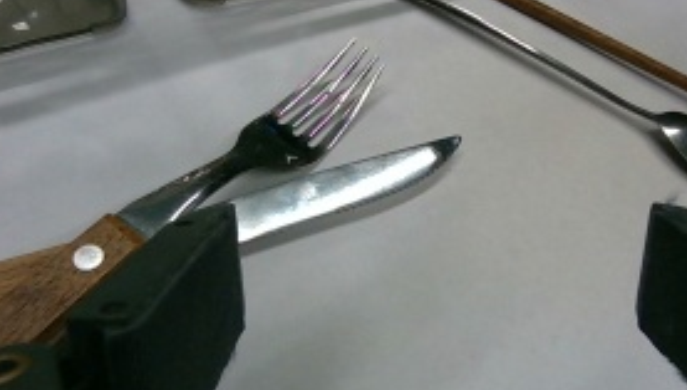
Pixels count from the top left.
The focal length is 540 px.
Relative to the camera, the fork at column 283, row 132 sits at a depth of 177 mm.
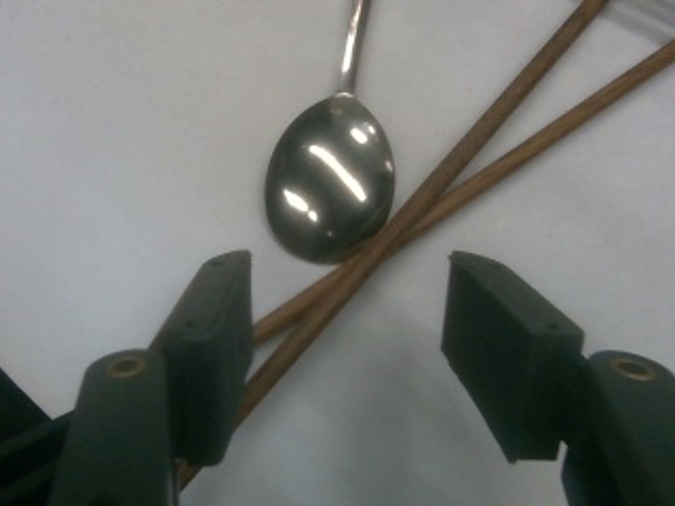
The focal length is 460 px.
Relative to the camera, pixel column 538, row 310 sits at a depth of 74 mm.
